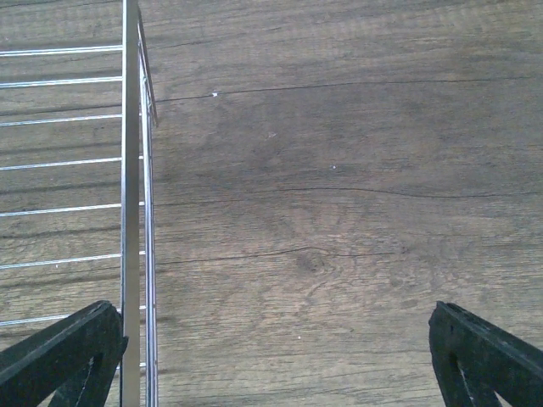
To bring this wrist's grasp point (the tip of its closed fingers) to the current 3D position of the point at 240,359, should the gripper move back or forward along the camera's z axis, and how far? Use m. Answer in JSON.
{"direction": "forward", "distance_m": 0.105}

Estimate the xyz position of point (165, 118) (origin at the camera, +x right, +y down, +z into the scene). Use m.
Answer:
(-0.077, -0.062, 0.242)

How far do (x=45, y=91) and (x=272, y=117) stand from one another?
0.170 m

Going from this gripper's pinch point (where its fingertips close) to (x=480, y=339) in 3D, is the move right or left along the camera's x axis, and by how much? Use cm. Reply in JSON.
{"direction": "right", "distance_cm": 4.5}

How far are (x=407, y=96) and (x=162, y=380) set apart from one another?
26.3 cm

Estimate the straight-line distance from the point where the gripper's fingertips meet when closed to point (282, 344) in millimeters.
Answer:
121

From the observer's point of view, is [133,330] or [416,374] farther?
[416,374]

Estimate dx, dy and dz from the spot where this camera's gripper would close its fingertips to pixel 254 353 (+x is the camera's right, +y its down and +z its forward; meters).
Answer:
(-0.011, 0.057, 0.106)

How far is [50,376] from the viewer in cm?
6.7

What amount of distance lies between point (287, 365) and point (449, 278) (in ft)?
0.397

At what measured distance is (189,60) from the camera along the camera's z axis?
0.257 meters

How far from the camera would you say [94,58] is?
9.97 inches

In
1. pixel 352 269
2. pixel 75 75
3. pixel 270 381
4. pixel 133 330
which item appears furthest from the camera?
pixel 75 75

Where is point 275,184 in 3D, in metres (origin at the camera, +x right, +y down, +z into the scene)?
(0.004, -0.013, 0.232)

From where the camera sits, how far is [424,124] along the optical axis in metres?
0.251

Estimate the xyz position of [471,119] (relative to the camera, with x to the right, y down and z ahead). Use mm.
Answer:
(156, -65, 254)

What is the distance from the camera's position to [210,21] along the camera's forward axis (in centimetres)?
26.8

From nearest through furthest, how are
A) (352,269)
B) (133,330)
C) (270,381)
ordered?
1. (133,330)
2. (270,381)
3. (352,269)

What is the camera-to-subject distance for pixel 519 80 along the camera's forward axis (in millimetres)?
266

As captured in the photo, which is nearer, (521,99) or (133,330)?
(133,330)

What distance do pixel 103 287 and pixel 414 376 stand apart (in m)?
0.201

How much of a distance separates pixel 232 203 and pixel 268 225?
2.9 centimetres

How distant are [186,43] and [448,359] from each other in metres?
0.268

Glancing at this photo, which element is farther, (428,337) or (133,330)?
(428,337)

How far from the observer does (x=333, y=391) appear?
19.8 cm

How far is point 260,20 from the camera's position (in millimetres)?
271

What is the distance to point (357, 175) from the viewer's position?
0.237 m
